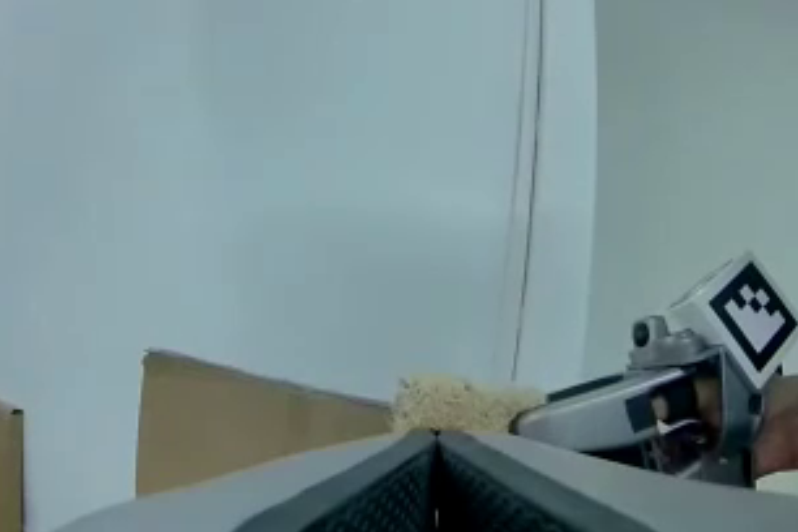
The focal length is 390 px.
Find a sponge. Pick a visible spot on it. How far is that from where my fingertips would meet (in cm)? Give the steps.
Where the fingertips would meet: at (456, 418), depth ~ 11.0 cm
Sponge: at (426, 402), depth ~ 21.4 cm
Ahead = object depth - fingertip depth = 21.4 - 11.0 = 10.4 cm
Right of the fingertips ~ -1.0 cm
Down from the fingertips ~ 4.1 cm
Distance = sqrt(ahead**2 + right**2 + down**2) = sqrt(10.4**2 + (-1.0)**2 + 4.1**2) = 11.2 cm
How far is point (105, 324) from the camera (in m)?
0.60
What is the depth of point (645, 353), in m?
0.24
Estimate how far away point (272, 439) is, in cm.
53.3
